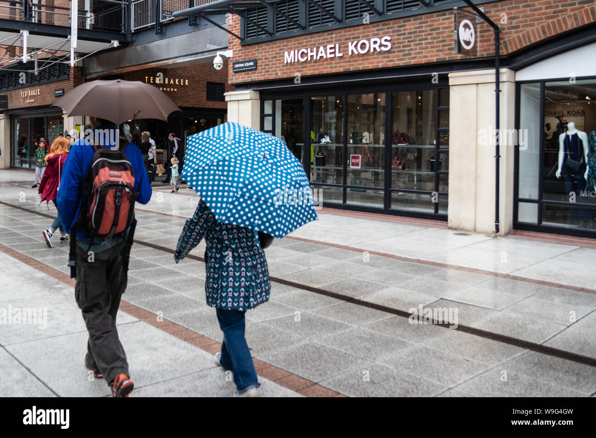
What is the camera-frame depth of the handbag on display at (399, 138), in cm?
1265.6
